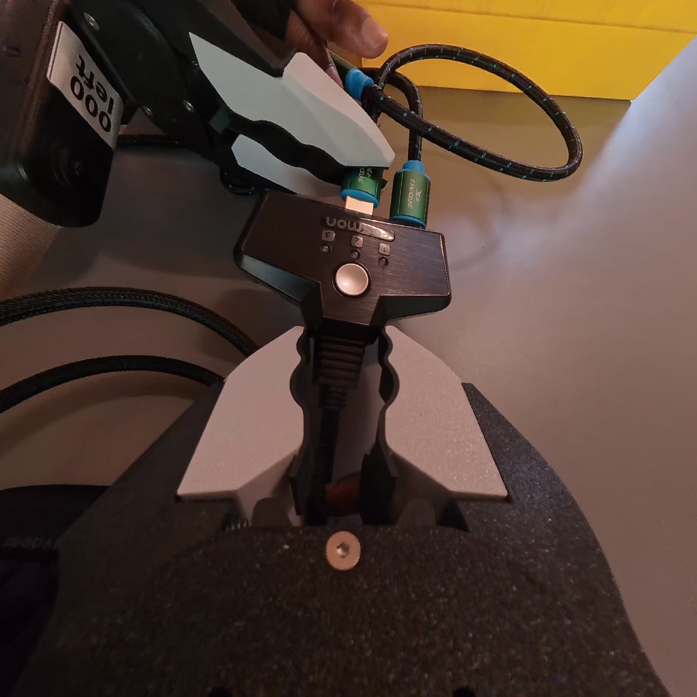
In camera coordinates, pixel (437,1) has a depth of 21cm.
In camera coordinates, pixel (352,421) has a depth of 15cm.
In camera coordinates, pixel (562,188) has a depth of 23cm.
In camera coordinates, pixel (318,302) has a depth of 12cm.
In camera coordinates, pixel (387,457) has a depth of 7cm.
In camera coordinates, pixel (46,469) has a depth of 13cm.
